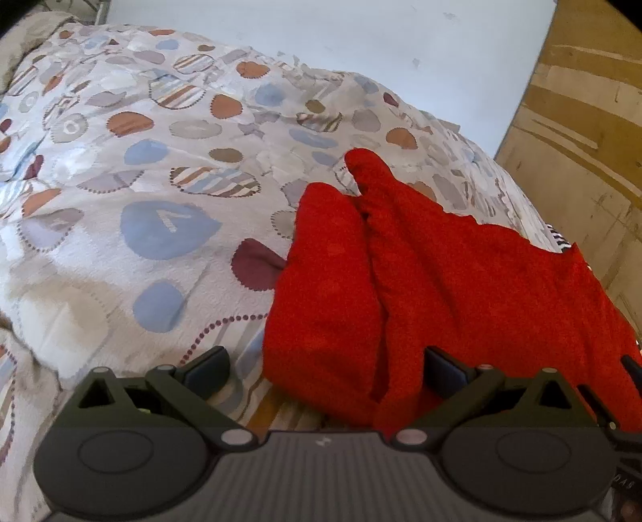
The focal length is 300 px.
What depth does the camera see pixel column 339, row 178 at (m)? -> 0.32
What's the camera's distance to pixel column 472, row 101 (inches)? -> 46
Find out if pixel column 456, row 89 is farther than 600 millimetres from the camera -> yes
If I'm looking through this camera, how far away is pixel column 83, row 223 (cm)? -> 15
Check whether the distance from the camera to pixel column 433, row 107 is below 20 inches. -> no
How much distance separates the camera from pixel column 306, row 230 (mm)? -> 184
